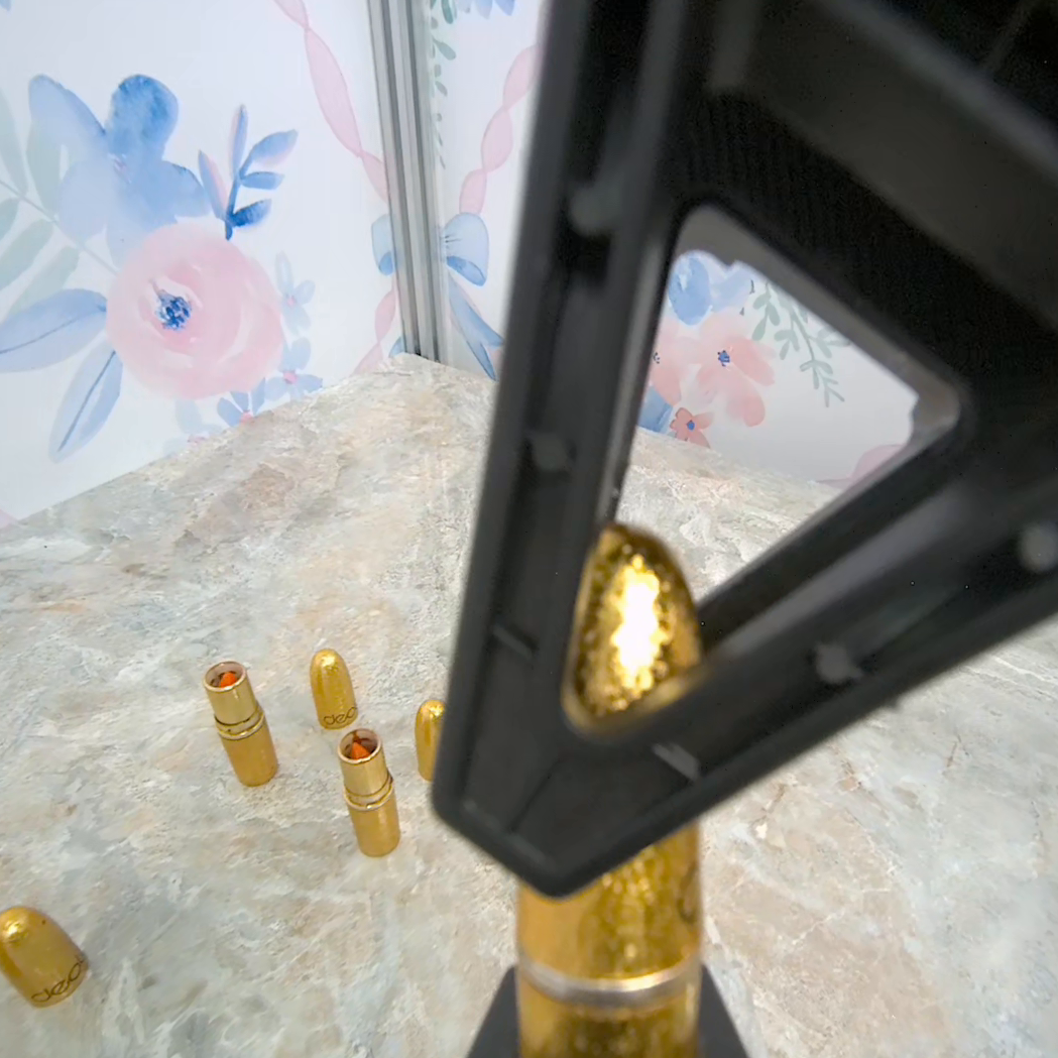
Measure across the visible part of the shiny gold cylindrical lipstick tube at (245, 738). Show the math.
Real size ≈ 5.8 cm
Opposite edges: (219, 663), (262, 784)
Size in pixels = √((262 - 219)² + (784 - 663)²) = 128 px
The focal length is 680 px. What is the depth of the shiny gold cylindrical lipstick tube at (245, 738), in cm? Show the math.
Distance = focal length × real size / size in pixels = 680 × 5.8 / 128 = 30.8 cm
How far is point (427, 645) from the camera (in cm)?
39.2
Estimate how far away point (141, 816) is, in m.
0.300
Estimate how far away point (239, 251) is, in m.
0.558
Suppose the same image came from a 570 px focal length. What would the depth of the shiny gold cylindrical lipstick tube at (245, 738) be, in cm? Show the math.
Distance = focal length × real size / size in pixels = 570 × 5.8 / 128 = 25.8 cm
